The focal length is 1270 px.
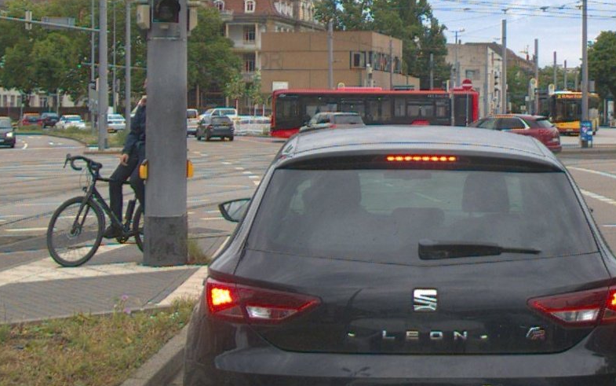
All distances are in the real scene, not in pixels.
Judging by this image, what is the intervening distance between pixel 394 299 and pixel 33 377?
3400 mm

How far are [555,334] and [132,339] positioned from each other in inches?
173

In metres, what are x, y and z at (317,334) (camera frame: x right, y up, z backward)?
(0.03, -0.44, -4.23)

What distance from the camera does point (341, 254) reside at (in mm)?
4252

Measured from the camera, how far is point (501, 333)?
165 inches

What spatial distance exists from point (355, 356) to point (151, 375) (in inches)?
120

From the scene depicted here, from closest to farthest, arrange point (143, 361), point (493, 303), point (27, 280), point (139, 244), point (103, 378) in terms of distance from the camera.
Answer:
point (493, 303)
point (103, 378)
point (143, 361)
point (27, 280)
point (139, 244)

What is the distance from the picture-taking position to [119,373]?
7.26 m

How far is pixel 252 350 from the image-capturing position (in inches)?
168

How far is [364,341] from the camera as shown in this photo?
166 inches

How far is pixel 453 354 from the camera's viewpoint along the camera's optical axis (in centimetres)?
414

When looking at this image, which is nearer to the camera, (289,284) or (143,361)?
(289,284)

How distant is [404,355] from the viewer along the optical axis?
4154 mm

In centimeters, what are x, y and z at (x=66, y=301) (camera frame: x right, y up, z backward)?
(-198, -84, -1076)

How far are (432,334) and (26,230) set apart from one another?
1482 cm

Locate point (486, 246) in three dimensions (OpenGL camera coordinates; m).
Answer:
(0.61, -0.17, -4.28)

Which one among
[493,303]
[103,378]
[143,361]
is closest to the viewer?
[493,303]

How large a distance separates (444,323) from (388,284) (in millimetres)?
238

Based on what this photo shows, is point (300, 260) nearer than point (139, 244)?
Yes

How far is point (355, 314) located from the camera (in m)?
4.17

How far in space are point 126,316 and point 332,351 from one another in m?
4.88

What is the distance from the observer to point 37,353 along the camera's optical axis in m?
7.85

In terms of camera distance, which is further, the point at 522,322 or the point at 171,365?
the point at 171,365
